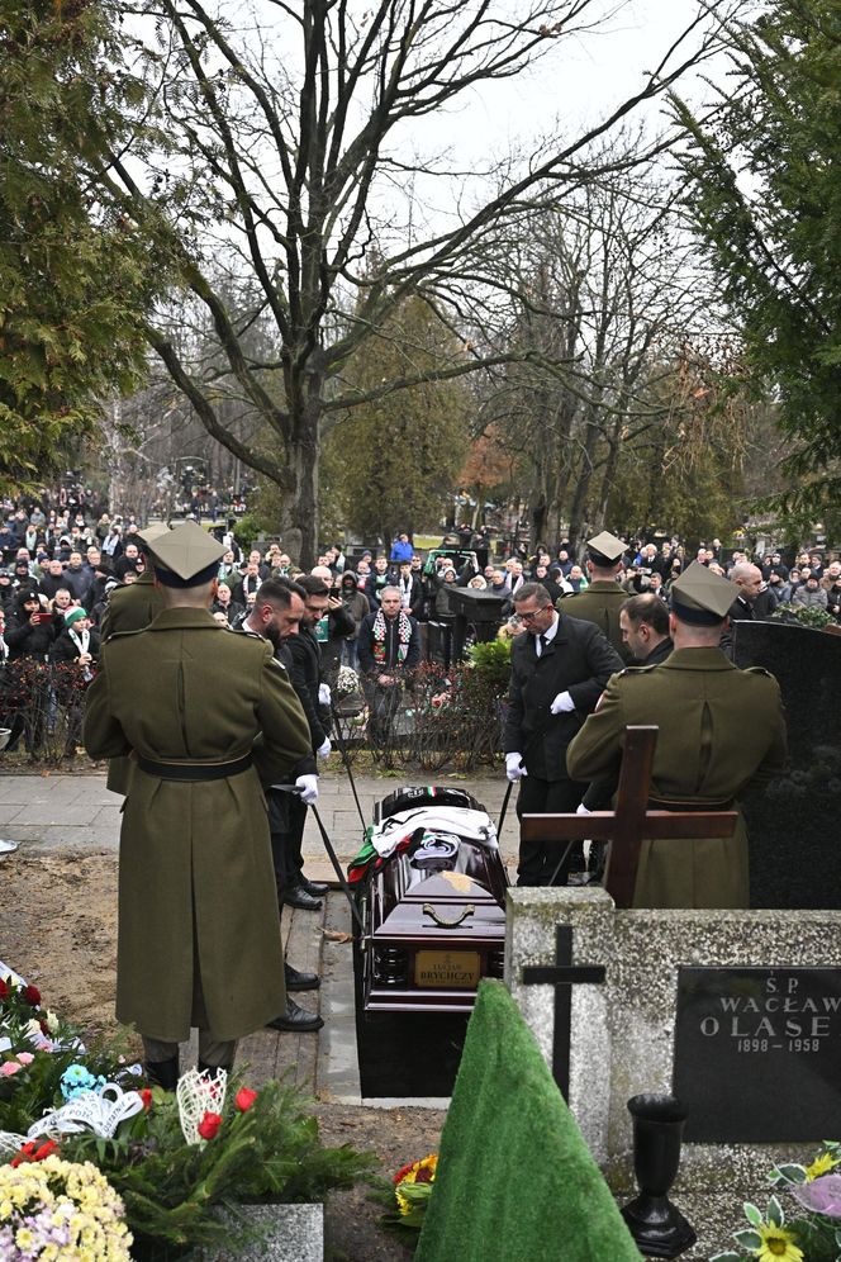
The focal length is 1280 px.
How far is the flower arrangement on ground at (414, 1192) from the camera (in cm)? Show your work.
Opposite edges: (431, 1153), (410, 1230)
Actual size ≈ 24.0 cm
Size in pixels = √((431 − 410)² + (1230 − 1153)²) = 80 px
Depth = focal length × actual size ÷ size in pixels = 1280 × 24.0 ÷ 80 = 384.0 cm
